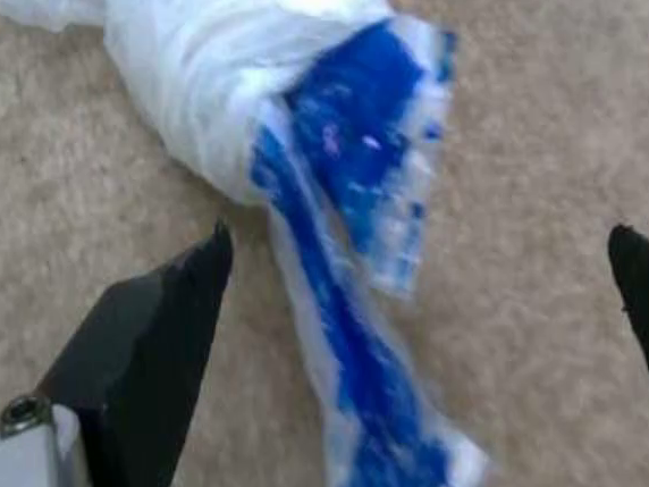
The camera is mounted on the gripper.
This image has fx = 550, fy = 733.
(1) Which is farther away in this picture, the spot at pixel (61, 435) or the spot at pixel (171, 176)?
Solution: the spot at pixel (171, 176)
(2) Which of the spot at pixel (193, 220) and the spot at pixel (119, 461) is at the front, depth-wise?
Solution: the spot at pixel (119, 461)
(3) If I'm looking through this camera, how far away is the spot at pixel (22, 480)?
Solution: 0.070 m
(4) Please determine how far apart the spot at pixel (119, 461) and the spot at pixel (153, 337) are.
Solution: 0.017 m
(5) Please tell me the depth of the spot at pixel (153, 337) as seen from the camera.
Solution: 0.095 m
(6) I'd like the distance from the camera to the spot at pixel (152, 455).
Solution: 0.092 m
